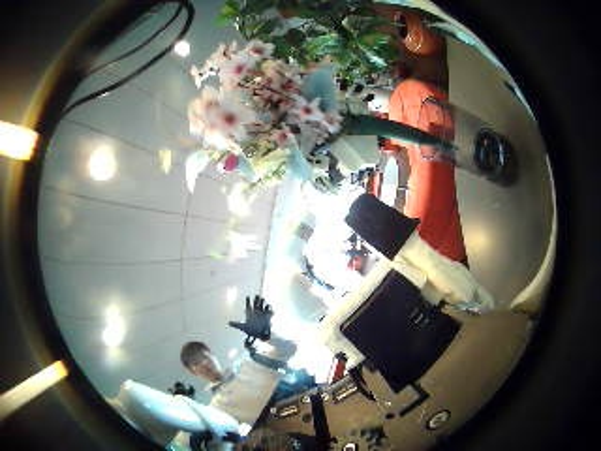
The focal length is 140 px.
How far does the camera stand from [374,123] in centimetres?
20.2

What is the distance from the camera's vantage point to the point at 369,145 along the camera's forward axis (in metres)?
0.230

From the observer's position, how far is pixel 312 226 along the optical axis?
1.507ft

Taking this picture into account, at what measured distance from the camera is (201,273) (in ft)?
6.099

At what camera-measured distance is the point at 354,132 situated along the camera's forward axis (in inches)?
8.72

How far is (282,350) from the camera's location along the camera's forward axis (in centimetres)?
52.0

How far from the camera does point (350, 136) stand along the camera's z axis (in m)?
0.228
